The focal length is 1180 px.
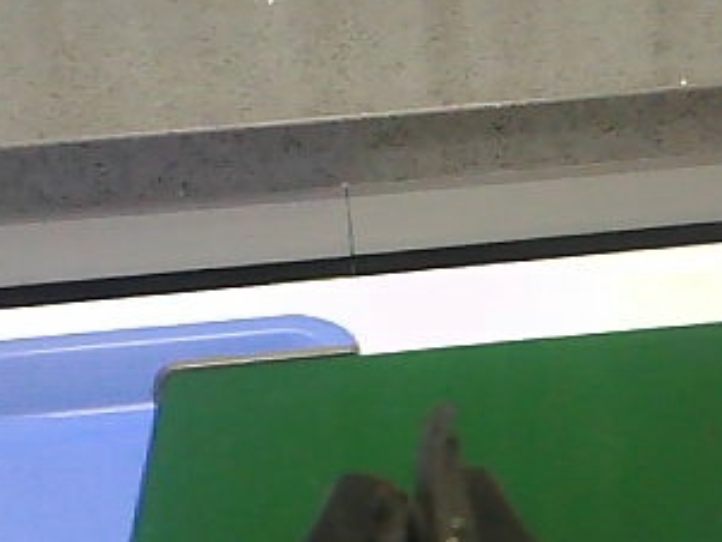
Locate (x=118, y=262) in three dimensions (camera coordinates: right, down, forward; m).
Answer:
(-0.129, -0.004, 0.636)

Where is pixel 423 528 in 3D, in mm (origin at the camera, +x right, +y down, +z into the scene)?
(5, 22, 100)

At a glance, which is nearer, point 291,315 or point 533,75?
point 291,315

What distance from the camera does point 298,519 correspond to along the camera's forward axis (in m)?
0.384

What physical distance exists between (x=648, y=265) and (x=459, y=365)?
21.2 cm

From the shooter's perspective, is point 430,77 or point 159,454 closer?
point 159,454

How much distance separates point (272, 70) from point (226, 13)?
0.347 feet

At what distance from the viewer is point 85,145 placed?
591 millimetres

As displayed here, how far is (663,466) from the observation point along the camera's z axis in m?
0.388

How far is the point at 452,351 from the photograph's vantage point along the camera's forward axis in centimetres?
45.6

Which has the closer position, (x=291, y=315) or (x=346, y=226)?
(x=291, y=315)

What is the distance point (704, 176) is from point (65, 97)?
0.338 metres

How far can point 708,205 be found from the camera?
62.0cm

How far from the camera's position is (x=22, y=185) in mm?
603

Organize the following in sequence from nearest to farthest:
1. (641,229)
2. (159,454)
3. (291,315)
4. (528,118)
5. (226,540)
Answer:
(226,540)
(159,454)
(291,315)
(528,118)
(641,229)

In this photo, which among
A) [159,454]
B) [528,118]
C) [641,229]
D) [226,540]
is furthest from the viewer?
[641,229]

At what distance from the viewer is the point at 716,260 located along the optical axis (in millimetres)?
620

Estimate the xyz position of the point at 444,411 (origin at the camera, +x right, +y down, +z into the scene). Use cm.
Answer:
(3.0, 5.0, 42.3)

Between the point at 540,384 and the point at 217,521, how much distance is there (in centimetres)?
12.8

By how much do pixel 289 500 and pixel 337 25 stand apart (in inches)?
15.08

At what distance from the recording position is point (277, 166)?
1.976 ft

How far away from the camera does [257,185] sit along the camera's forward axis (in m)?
0.608

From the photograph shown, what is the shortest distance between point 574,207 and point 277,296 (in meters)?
0.164
